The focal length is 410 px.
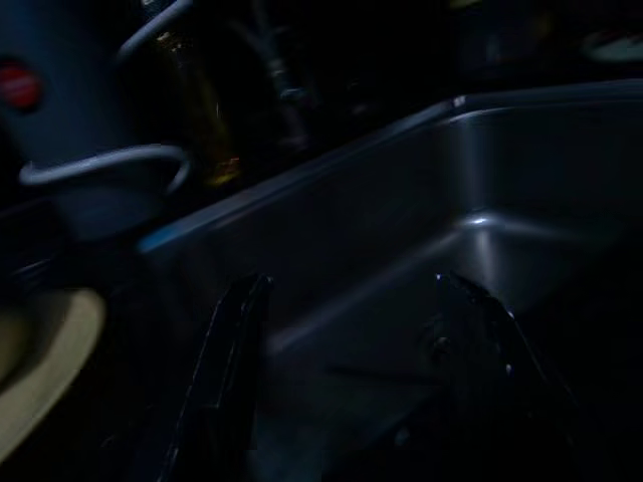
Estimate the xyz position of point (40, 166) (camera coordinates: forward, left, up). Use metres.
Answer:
(0.378, 0.261, 0.067)

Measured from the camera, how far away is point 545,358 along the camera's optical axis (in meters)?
0.074

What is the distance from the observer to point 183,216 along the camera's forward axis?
0.456 m

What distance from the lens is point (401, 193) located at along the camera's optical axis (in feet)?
1.837

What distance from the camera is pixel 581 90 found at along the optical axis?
47.1cm

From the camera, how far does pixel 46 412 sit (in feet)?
0.578

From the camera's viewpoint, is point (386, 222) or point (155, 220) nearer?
point (155, 220)

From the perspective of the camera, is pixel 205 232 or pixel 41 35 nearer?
pixel 41 35

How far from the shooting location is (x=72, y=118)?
1.214 feet

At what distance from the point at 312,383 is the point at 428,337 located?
13.7cm

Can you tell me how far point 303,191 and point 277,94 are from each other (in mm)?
137

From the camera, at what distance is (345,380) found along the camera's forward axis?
432mm

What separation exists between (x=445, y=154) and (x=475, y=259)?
154 millimetres

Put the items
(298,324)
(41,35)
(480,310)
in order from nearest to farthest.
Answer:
(480,310)
(41,35)
(298,324)

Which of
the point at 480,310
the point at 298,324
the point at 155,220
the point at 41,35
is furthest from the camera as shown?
the point at 298,324

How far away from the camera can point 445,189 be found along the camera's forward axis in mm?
595

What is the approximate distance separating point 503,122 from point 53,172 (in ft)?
1.721

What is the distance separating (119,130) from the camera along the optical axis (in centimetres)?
39.7

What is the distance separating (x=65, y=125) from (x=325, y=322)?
34.6 cm

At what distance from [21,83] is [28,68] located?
1.4 centimetres

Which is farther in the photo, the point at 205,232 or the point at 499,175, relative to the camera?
the point at 499,175

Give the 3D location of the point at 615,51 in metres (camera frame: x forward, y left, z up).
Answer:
(0.473, -0.339, 0.216)

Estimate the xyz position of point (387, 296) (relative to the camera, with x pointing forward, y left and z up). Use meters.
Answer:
(0.536, -0.083, -0.076)
